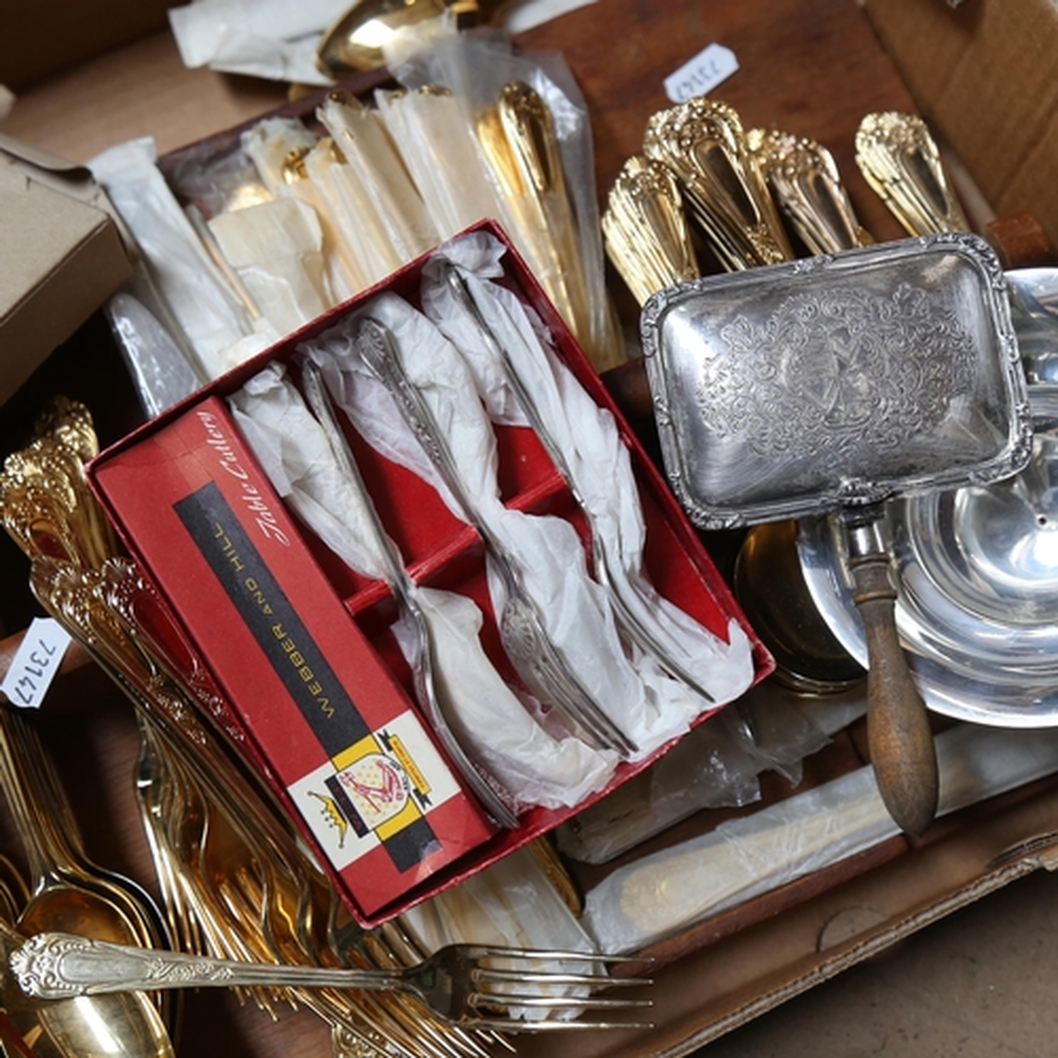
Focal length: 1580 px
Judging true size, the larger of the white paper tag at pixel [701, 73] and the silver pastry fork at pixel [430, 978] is the silver pastry fork.
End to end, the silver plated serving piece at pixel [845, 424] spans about 177 mm.
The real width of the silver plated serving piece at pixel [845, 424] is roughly 111 mm.
